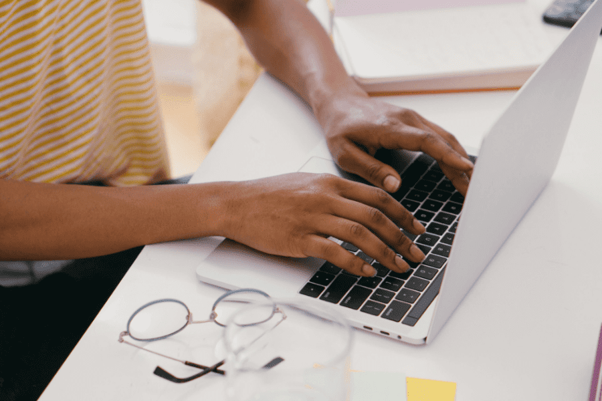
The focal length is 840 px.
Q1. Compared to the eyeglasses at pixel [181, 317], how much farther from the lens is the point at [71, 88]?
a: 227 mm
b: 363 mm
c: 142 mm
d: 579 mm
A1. a: 227 mm

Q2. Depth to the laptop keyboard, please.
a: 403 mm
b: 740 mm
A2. b: 740 mm

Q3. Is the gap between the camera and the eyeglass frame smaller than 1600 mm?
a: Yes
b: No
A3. a: Yes

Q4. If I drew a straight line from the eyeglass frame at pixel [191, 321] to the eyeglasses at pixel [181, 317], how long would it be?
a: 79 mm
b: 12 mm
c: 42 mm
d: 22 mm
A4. b: 12 mm

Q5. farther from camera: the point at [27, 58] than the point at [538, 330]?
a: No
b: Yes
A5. b: Yes

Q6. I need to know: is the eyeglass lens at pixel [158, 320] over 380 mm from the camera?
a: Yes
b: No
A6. a: Yes

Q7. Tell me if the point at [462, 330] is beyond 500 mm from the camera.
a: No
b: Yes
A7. b: Yes

